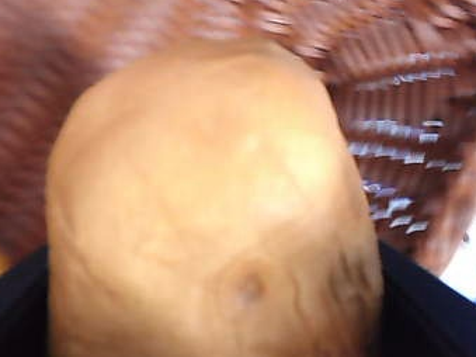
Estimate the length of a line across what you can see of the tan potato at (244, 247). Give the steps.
Physical size ~ 5.1 cm
Edges: (51, 253), (375, 244)
Size in the image = sqrt((375 - 51)**2 + (253 - 244)**2) = 324 px
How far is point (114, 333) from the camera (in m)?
0.09
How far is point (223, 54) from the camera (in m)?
0.10
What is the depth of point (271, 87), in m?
0.10
